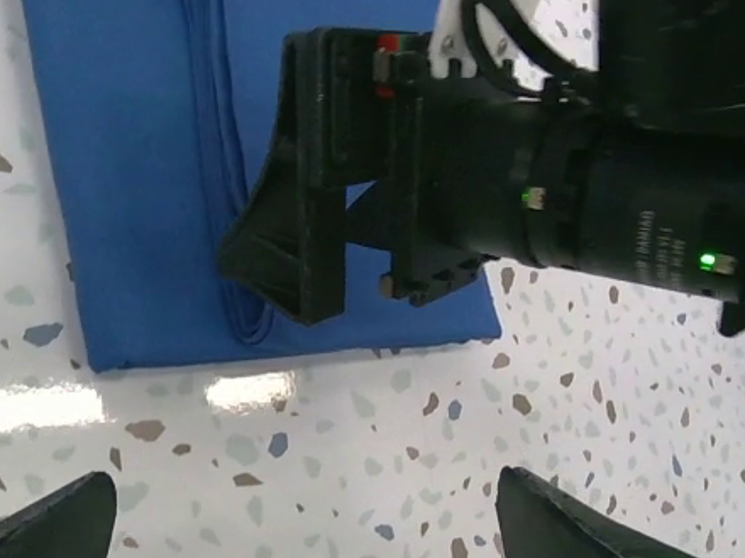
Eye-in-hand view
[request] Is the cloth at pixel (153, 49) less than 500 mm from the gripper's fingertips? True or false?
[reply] True
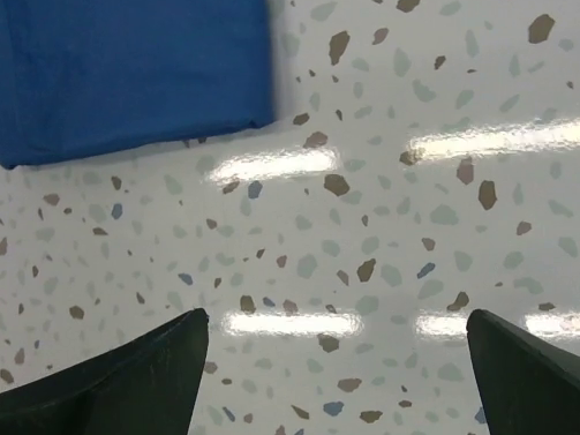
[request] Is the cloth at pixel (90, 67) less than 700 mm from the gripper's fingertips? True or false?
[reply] True
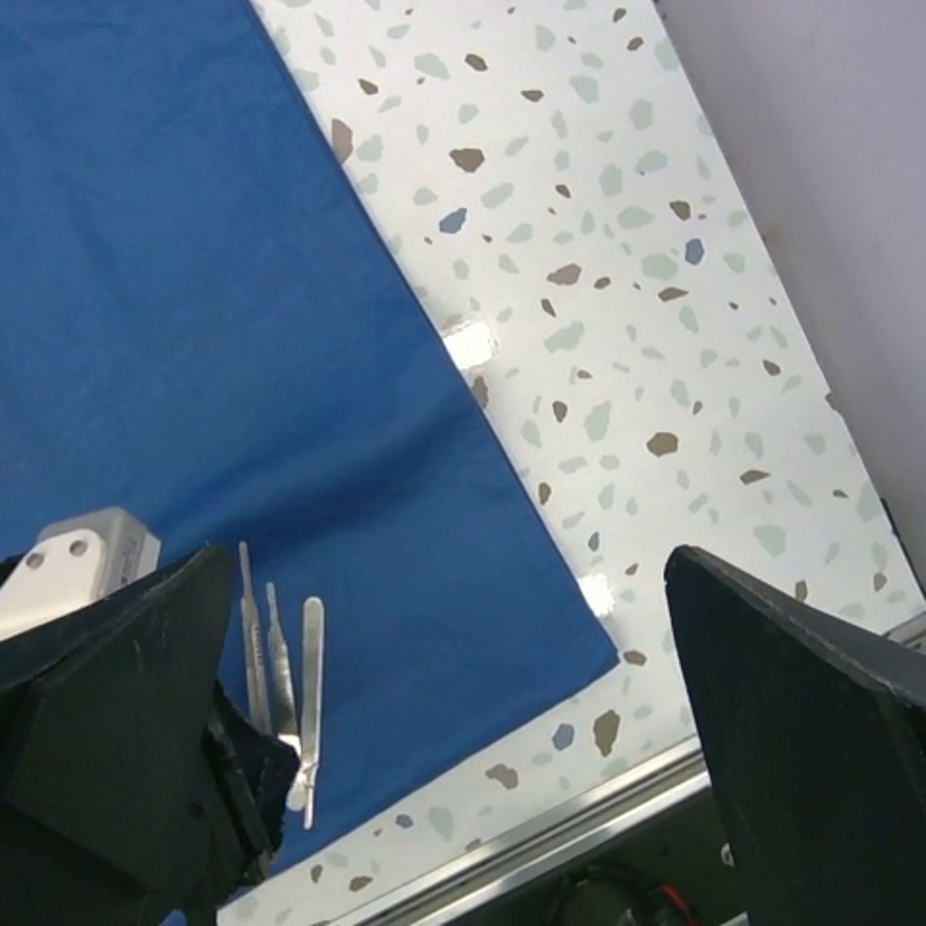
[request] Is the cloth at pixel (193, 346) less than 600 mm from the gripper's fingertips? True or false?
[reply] True
